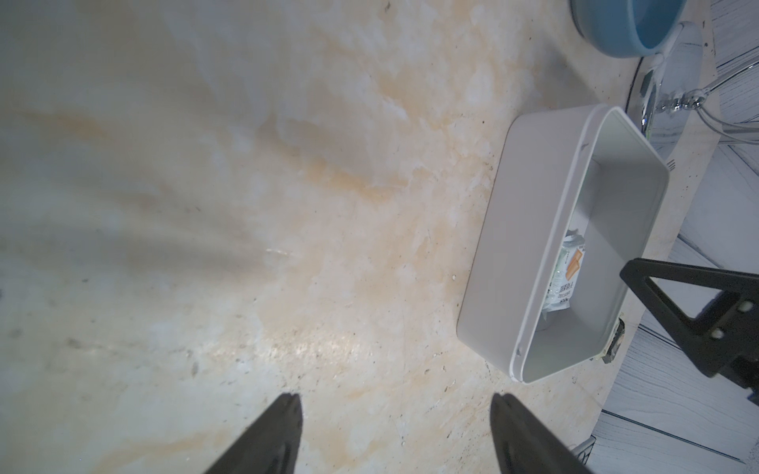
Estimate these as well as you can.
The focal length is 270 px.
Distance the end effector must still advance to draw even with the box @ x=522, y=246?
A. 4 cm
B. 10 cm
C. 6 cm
B
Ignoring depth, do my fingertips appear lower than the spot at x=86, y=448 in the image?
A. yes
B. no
B
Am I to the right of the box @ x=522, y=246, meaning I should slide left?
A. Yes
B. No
B
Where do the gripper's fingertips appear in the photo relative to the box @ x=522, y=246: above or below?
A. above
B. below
B
